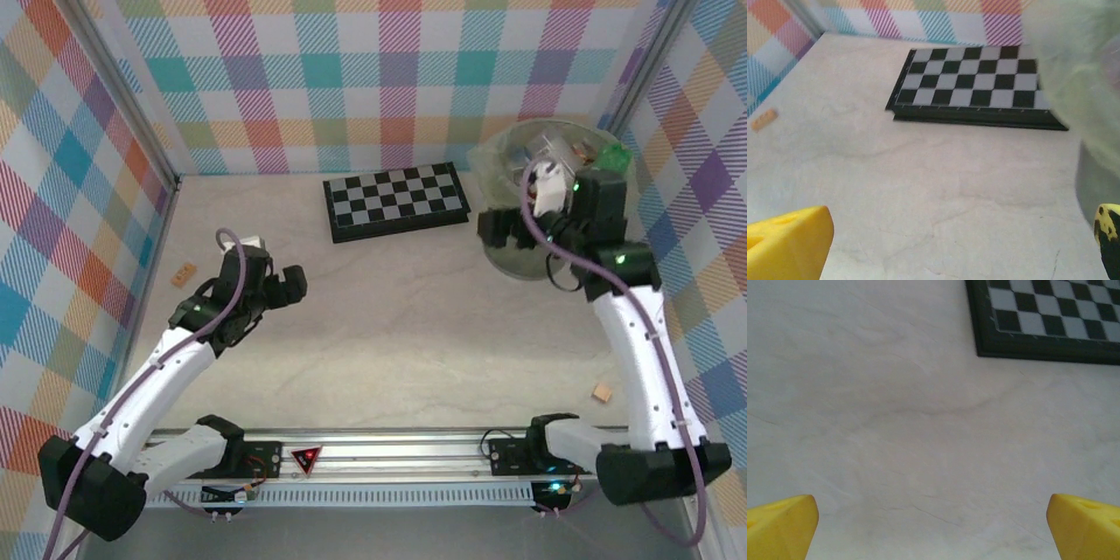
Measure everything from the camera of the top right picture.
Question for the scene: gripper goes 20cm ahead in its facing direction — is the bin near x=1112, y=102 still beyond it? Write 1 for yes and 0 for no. 0
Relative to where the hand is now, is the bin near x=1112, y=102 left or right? Right.
